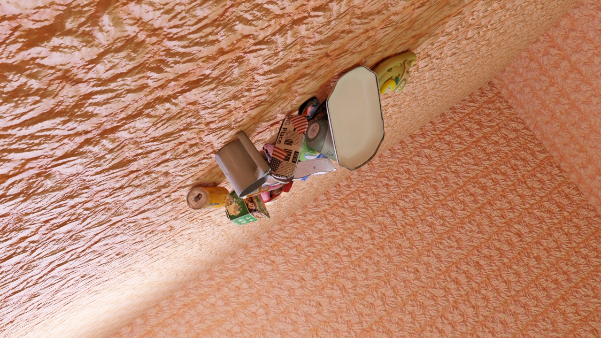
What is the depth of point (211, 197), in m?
1.070
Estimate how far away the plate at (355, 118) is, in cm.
104.6
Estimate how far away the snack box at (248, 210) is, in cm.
136.3
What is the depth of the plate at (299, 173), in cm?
117.1
